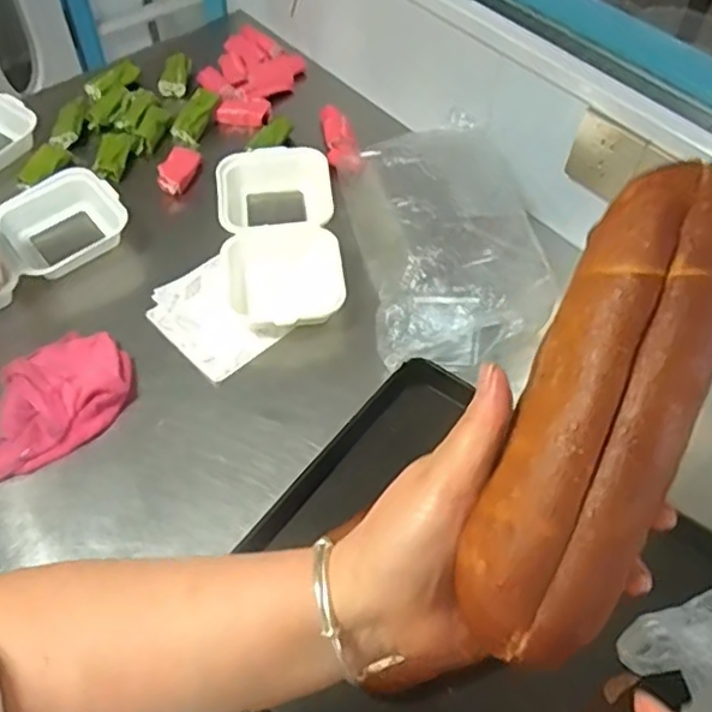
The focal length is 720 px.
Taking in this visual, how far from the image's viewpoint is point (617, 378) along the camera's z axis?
27.9cm

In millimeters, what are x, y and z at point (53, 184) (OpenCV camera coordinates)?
(-376, -213, 889)

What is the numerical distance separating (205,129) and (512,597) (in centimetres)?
89.6

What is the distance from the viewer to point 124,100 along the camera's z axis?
1019mm

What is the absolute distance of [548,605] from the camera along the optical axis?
27.1cm

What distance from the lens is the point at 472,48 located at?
93.5cm

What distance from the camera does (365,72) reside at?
42.22 inches

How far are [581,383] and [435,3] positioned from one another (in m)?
0.82

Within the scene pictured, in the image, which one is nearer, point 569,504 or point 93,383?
point 569,504

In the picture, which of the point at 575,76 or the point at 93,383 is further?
the point at 575,76

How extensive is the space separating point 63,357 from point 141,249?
235mm

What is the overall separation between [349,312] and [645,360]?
569 millimetres

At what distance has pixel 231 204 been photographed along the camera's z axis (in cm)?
92.9

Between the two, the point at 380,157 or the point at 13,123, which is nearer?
the point at 380,157

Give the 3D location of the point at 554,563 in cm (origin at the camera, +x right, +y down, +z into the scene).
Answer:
(7.4, 7.8, 27.0)

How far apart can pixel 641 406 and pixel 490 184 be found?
0.65 meters

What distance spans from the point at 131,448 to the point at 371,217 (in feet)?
1.25

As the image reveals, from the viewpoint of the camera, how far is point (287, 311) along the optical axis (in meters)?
0.82

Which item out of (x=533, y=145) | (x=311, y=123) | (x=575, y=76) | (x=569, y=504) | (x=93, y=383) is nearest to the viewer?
(x=569, y=504)

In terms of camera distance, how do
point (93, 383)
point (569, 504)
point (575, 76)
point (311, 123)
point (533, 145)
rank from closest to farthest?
point (569, 504), point (93, 383), point (575, 76), point (533, 145), point (311, 123)

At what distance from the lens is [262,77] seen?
107.0 centimetres

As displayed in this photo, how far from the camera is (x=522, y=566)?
0.27 metres

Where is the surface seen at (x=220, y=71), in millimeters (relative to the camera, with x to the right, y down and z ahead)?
(-207, -433, 1099)
